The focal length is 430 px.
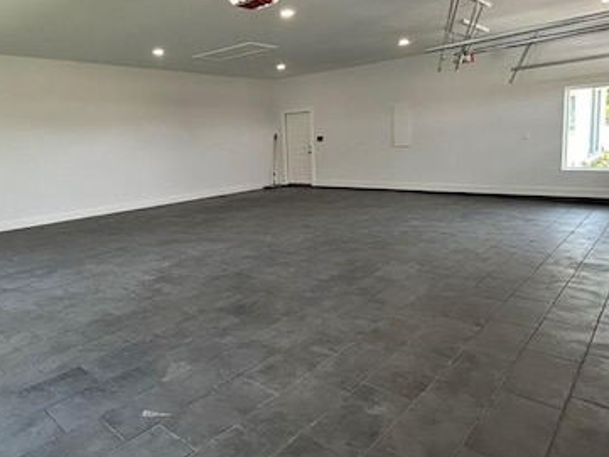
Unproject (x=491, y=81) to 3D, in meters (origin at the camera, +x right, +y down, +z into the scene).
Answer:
(3.36, -2.76, 8.36)

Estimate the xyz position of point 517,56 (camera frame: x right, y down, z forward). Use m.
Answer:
(3.65, -3.08, 8.01)

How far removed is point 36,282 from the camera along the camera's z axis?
4.02m

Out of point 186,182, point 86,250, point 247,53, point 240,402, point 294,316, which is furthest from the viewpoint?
point 186,182

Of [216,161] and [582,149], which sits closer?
[582,149]

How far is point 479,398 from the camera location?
7.79 feet

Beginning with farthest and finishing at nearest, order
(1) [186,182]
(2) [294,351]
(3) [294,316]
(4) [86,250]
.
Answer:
(1) [186,182]
(4) [86,250]
(3) [294,316]
(2) [294,351]

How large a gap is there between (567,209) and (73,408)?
7.40 m

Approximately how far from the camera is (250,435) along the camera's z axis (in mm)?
2031

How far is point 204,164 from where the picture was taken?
9.63 metres

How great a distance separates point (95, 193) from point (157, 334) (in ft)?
18.6

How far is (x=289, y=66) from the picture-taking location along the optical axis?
29.6 feet

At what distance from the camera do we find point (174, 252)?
5126mm

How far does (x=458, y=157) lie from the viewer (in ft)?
29.4

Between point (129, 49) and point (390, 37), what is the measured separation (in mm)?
4160

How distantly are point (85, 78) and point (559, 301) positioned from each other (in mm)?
7571

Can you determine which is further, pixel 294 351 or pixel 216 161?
pixel 216 161

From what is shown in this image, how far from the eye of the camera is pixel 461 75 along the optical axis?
8.58 meters

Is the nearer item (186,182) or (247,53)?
(247,53)

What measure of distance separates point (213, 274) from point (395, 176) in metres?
6.40

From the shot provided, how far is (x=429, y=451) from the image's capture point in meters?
1.99

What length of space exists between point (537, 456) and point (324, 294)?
1.97 metres

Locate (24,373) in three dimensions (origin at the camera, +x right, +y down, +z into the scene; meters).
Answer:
(-1.69, 0.86, 2.47)
